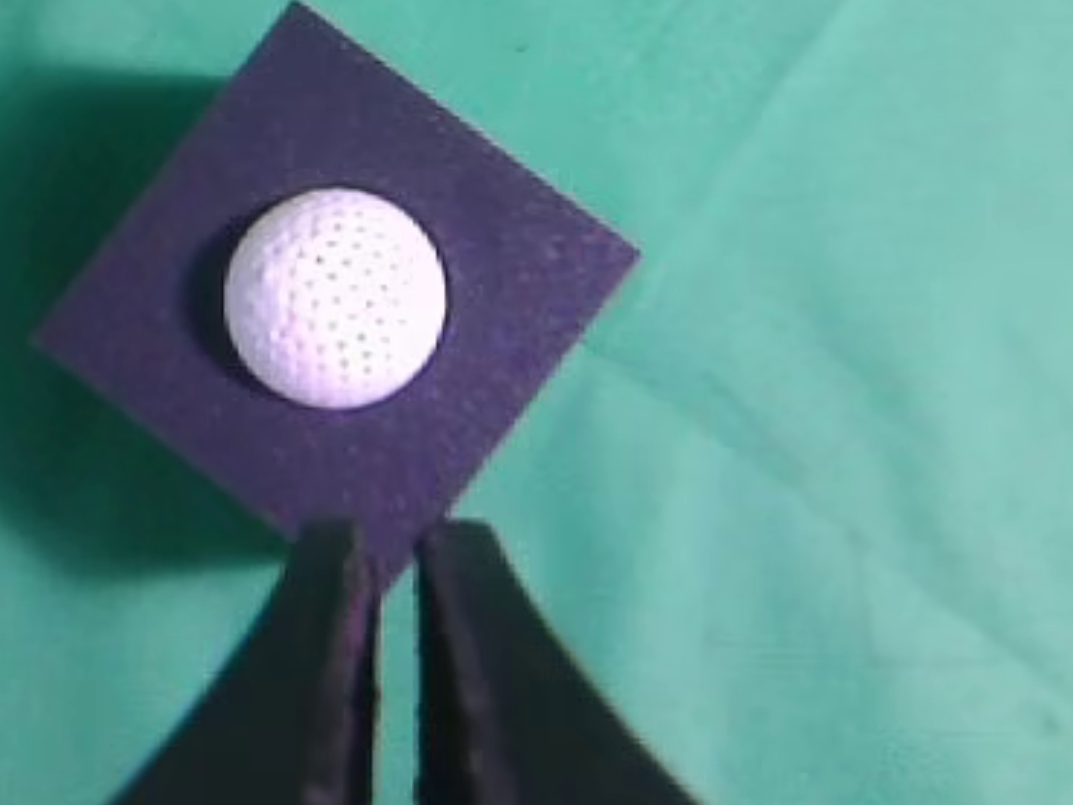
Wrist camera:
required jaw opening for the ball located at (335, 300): 3.9 centimetres
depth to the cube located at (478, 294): 25.7 centimetres
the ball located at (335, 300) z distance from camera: 24.6 centimetres
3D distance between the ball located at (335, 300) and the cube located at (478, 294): 2.7 centimetres
